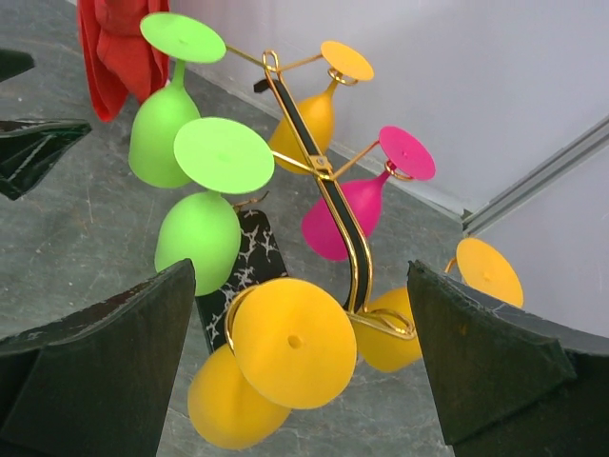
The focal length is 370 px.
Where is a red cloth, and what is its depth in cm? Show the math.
Location: (124, 66)
Edge pixels: (85, 60), (167, 60)
Apparent size = 167 - 85 = 82 px
Physical size: about 9.5 cm
Depth = focal length * physical size / apparent size = 370 * 9.5 / 82 = 42.9 cm
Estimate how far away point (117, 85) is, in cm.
49.5
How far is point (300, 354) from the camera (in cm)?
20.5
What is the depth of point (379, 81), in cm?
66.7
